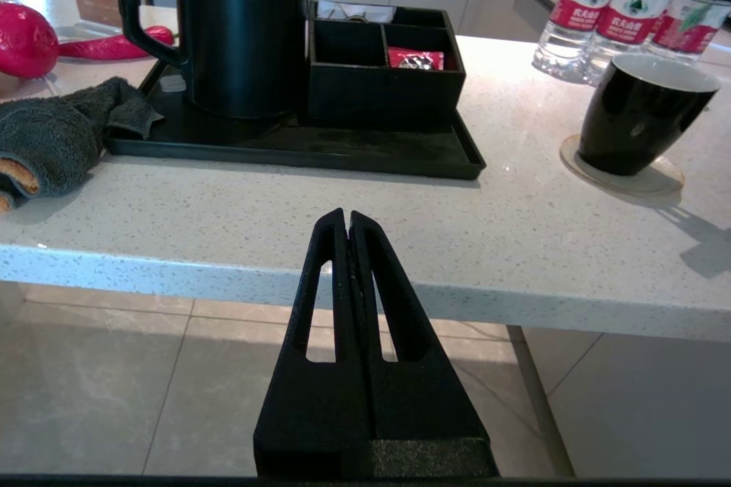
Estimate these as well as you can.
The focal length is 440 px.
Operator: I need to know which of the pale round coaster and the grey towel is farther from the camera. Answer in a sentence.
Robot: In terms of distance to the camera, between the pale round coaster and the grey towel the larger belongs to the pale round coaster.
Operator: Can I get the width of the black cup at <652, 95> in centimeters? A rough figure will do. Answer in a sentence.
Robot: The real-world width of the black cup at <652, 95> is close to 8 cm.
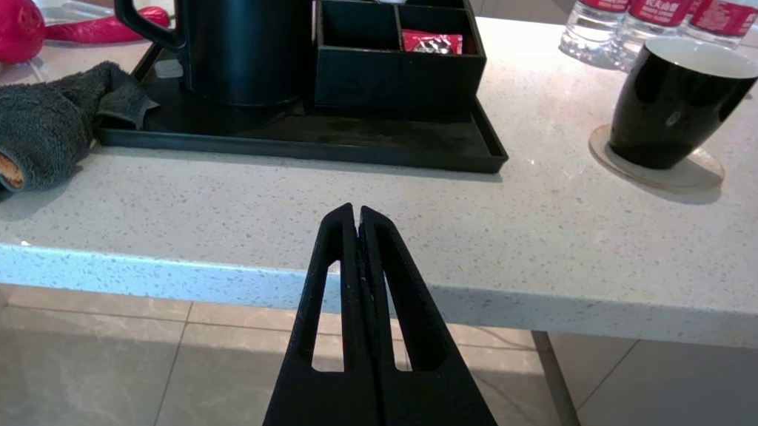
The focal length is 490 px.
Operator: I need to know which of the grey towel and the pale round coaster at <697, 174> is farther from the camera. Answer in a sentence.
Robot: In terms of distance to the camera, between the grey towel and the pale round coaster at <697, 174> the larger belongs to the pale round coaster.
